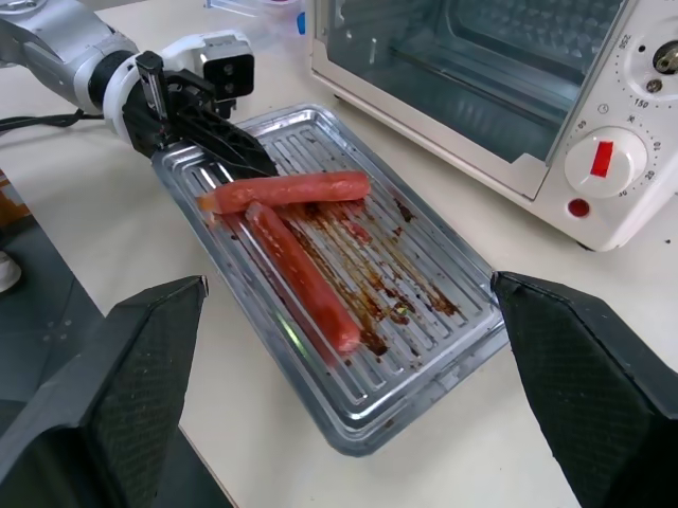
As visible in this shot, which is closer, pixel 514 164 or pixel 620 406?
pixel 620 406

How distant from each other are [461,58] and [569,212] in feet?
0.70

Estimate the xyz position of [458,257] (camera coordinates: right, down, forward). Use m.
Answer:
(0.081, 0.002, 0.272)

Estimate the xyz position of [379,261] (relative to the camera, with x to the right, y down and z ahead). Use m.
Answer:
(0.030, 0.005, 0.268)

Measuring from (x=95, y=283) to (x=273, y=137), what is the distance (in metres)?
0.17

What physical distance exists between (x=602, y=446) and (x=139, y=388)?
74 mm

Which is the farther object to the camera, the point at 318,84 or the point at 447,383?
the point at 318,84

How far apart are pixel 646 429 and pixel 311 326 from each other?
0.589 feet

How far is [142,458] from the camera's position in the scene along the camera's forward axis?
67 mm

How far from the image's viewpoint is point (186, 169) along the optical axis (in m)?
0.29

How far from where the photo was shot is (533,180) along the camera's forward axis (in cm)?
28.2

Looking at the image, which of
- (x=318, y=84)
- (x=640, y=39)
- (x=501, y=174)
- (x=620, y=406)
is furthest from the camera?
(x=318, y=84)

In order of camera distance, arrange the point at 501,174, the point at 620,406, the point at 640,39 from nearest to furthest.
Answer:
1. the point at 620,406
2. the point at 640,39
3. the point at 501,174

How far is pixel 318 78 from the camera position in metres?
0.40

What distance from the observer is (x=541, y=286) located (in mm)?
85

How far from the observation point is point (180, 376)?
0.277 ft

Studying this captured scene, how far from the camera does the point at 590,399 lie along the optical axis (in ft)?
0.22

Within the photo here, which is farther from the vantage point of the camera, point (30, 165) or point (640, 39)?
point (30, 165)

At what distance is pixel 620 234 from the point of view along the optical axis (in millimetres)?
261

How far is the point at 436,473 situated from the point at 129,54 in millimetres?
333

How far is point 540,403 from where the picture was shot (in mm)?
81

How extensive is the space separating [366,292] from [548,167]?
0.484 ft

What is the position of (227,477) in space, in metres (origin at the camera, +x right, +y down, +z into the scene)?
(-0.052, 0.110, 0.203)
